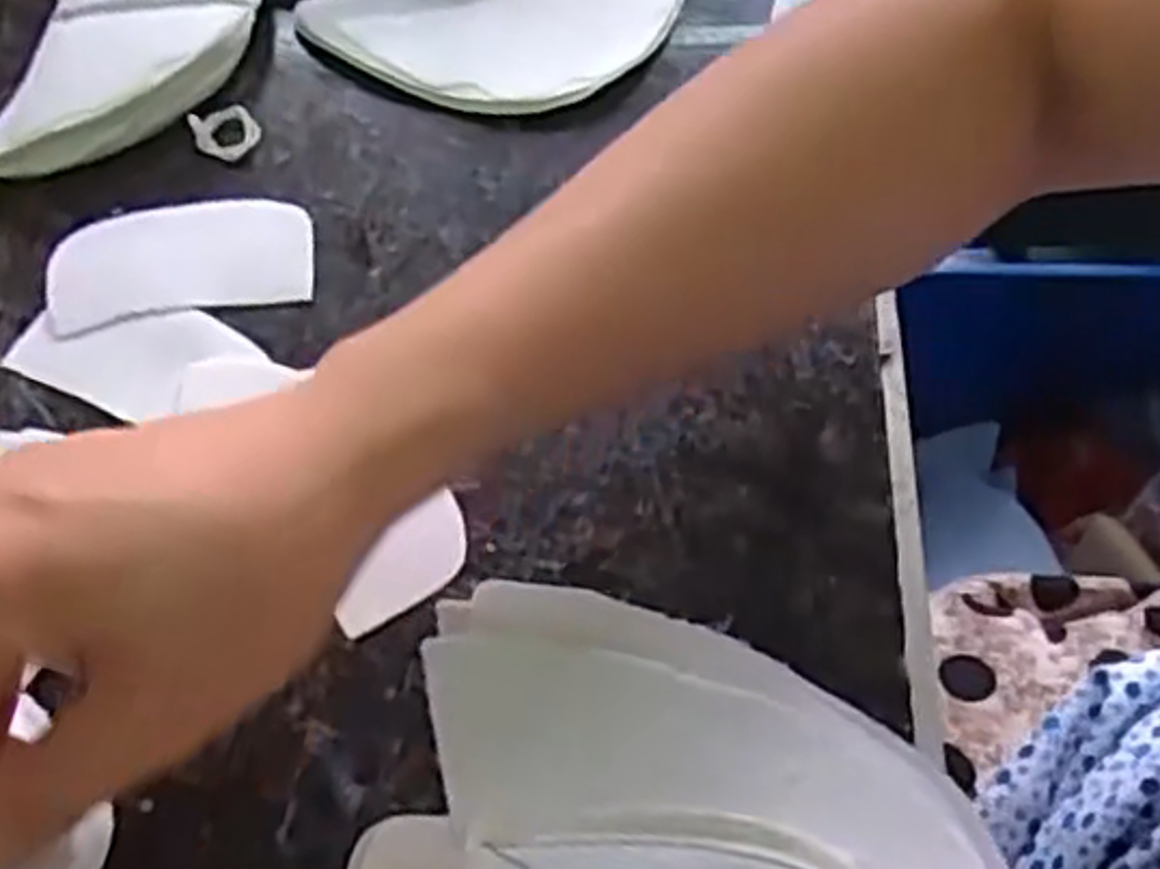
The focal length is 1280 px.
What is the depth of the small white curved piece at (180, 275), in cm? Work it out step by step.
Edge pixels: (44, 282), (315, 244)
Real size: about 9.1 cm
Apparent size = sqrt((315 - 44)^2 + (282 - 244)^2) = 274 px
Depth = focal length * real size / apparent size = 1280 * 9.1 / 274 = 42.5 cm
